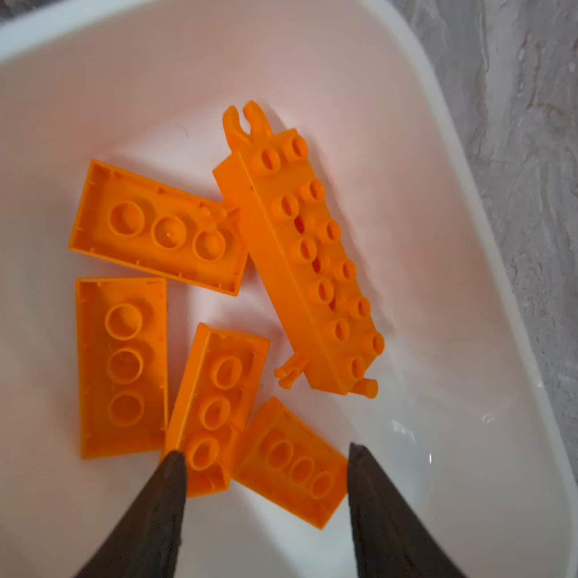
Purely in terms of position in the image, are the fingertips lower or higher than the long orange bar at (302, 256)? In the image, the fingertips appear lower than the long orange bar at (302, 256).
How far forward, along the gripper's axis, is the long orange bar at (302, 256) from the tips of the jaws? The long orange bar at (302, 256) is 5.2 cm ahead.
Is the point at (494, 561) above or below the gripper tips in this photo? In the photo, the point at (494, 561) is below the gripper tips.
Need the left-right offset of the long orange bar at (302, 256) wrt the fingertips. From here, 1.7 cm right.
